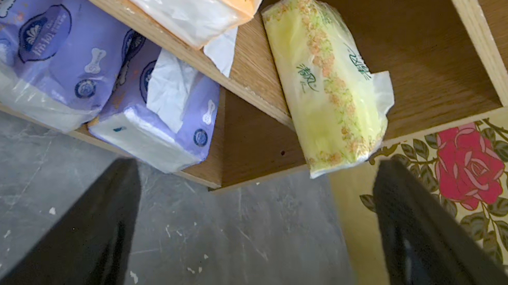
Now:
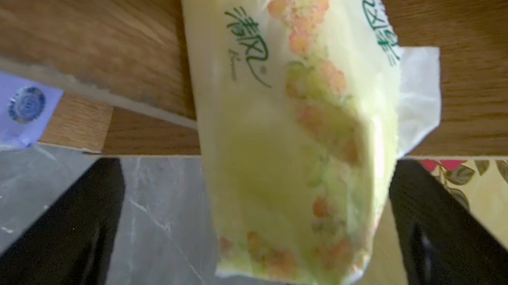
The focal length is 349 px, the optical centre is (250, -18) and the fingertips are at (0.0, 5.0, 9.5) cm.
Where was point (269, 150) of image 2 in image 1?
[322, 115]
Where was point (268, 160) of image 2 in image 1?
[321, 119]
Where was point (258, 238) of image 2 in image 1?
[324, 153]
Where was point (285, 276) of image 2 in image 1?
[336, 163]
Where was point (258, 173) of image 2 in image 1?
[319, 125]
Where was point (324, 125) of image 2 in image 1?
[340, 100]
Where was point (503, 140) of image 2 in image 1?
[442, 116]
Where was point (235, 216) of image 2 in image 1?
[313, 147]
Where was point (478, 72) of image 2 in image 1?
[426, 85]
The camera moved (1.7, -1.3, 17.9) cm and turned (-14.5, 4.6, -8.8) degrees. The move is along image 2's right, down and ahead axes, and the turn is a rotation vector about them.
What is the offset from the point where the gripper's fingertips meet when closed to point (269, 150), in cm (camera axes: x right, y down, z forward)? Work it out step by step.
In image 1: (322, 115)
Lens distortion: small
Corrected for the turn = (322, 115) rotated by (14.5, -4.6, 8.8) degrees = (277, 27)
Disparity in y = 27 - 150 = -123 px
Pixels from centre = 27 - (-18) = 45 px
Depth = (focal length * move down - pixels from centre * move ahead) / disparity = (349 * (-1.3) - 45 * 17.9) / (-123) = (-453.7 - 805.5) / (-123) = -1259.2 / (-123) = 10.2 cm
Right of the camera ≈ 0.5 cm
Down from the camera ≈ 4.6 cm
From the fingertips = (right, down, depth) - fingertips = (0.5, 4.6, 10.2) - (0.0, 5.0, 9.5) = (0.5, -0.4, 0.7) cm
Would closing now pinch that exact spot? maybe
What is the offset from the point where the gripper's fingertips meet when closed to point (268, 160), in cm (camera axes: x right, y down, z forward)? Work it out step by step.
In image 1: (321, 119)
Lens distortion: small
Corrected for the turn = (321, 119) rotated by (14.5, -4.6, 8.8) degrees = (275, 30)
Disparity in y = 30 - 160 = -130 px
Pixels from centre = 30 - (-18) = 48 px
Depth = (focal length * move down - pixels from centre * move ahead) / disparity = (349 * (-1.3) - 48 * 17.9) / (-130) = (-453.7 - 859.2) / (-130) = -1312.9 / (-130) = 10.1 cm
Right of the camera ≈ 0.5 cm
Down from the camera ≈ 4.9 cm
From the fingertips = (right, down, depth) - fingertips = (0.5, 4.9, 10.1) - (0.0, 5.0, 9.5) = (0.5, -0.1, 0.6) cm
Would closing now pinch that exact spot? maybe
